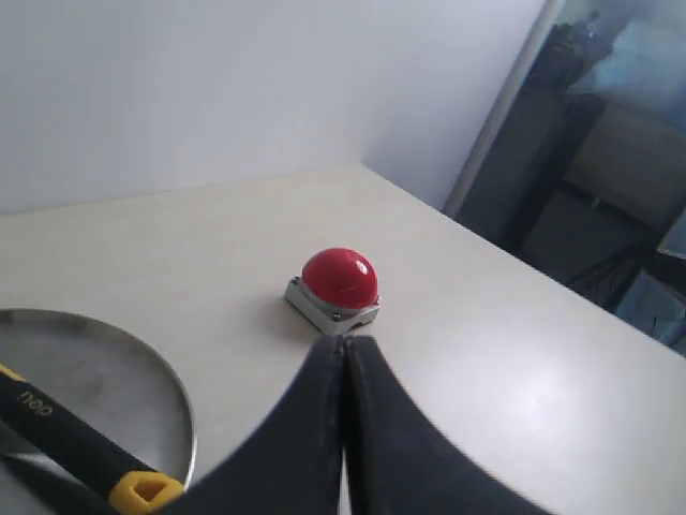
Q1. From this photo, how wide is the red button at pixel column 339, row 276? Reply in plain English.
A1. Around 84mm across.

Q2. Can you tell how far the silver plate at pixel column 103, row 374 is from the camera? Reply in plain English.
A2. 441mm from the camera.

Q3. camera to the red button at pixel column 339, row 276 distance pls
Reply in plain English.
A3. Close to 578mm.

